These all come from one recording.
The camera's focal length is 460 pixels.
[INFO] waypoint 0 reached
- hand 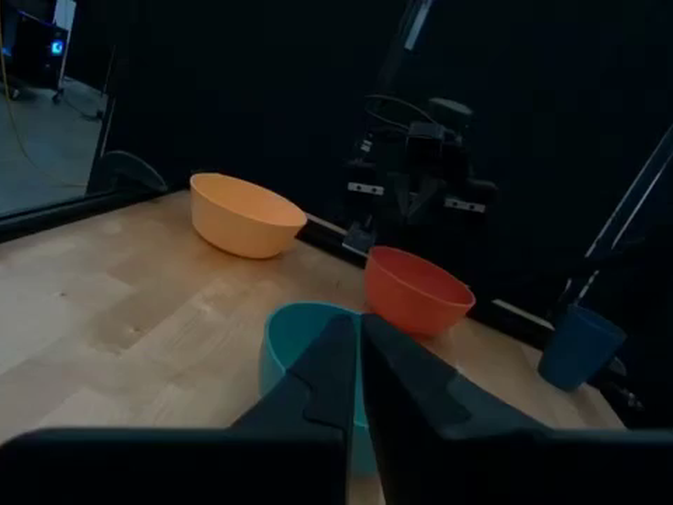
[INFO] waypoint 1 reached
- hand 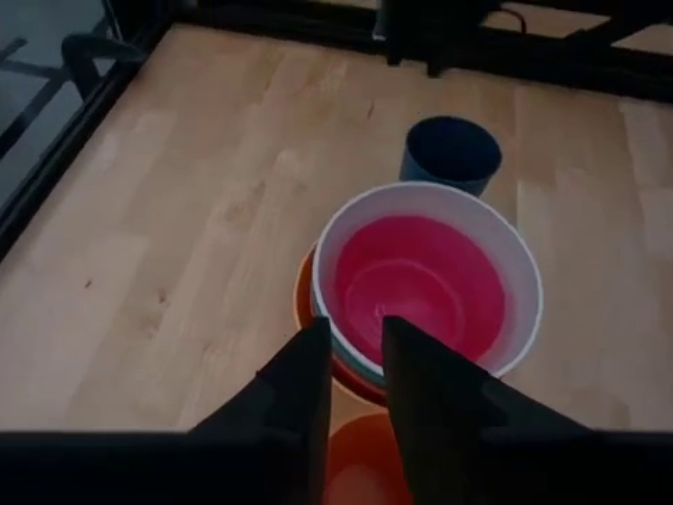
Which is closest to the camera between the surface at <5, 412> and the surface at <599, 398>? the surface at <5, 412>
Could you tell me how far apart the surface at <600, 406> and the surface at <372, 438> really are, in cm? 24 centimetres
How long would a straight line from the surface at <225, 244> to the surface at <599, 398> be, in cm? 41 centimetres
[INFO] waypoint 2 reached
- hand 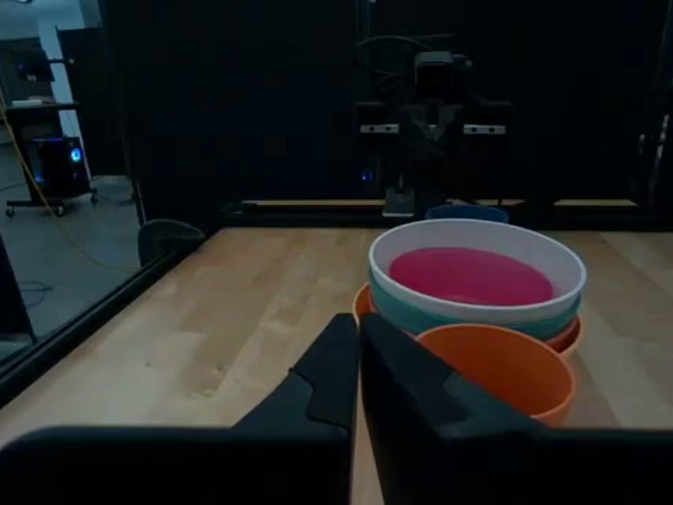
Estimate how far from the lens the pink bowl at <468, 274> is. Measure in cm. 40 centimetres
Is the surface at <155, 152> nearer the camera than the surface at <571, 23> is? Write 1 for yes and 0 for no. 0
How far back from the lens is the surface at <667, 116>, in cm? 74 centimetres
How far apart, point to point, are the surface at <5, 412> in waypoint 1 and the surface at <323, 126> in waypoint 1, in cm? 52 centimetres
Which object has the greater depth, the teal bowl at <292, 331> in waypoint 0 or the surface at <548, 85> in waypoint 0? the surface at <548, 85> in waypoint 0
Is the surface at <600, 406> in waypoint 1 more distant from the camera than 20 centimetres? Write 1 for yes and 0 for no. 1
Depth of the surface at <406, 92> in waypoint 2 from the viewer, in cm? 59 centimetres
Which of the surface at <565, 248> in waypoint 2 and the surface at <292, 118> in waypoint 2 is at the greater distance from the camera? the surface at <292, 118> in waypoint 2
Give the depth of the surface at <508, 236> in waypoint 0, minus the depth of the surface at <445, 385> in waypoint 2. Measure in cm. 82 centimetres
